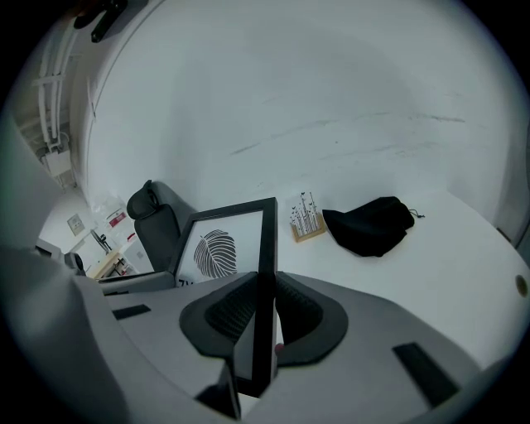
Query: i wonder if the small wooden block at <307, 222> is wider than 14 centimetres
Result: no
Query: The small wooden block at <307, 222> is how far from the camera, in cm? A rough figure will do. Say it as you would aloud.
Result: thirty-eight centimetres
